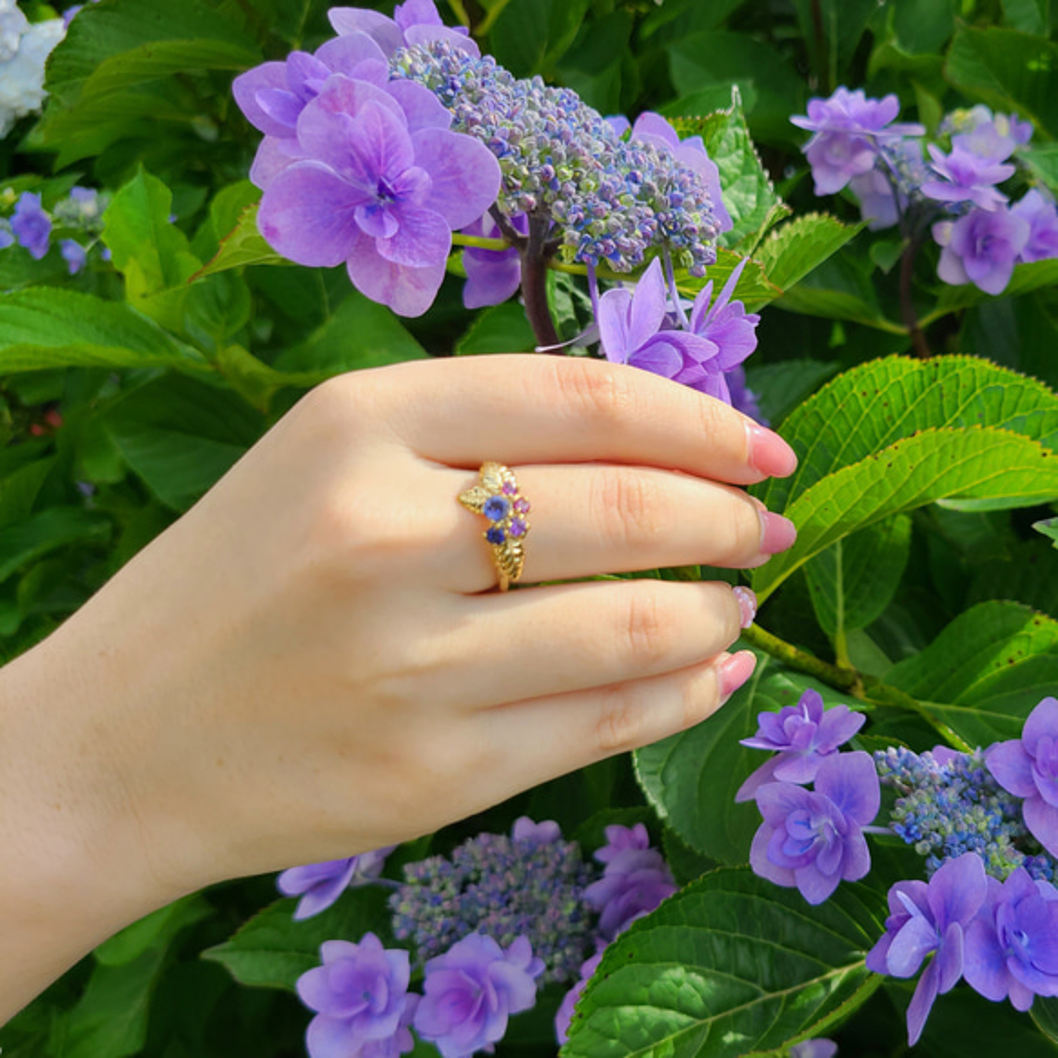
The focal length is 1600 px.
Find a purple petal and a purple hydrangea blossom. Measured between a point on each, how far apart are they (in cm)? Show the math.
Purple petal: at (311, 215), depth ~ 25.2 cm
Purple hydrangea blossom: at (376, 195), depth ~ 25.1 cm
Difference across the image ~ 1.1 cm
Depth difference = 25.2 - 25.1 = 0.1 cm
Total distance = sqrt(difference across the image**2 + depth difference**2) = sqrt(1.1**2 + 0.1**2) = 1.1 cm
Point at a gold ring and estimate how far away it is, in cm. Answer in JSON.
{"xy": [501, 518], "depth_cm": 25.7}
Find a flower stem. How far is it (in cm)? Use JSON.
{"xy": [538, 284], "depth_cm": 27.9}
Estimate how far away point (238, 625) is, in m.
0.27
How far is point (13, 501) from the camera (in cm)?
44.4
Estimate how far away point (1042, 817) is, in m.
0.28
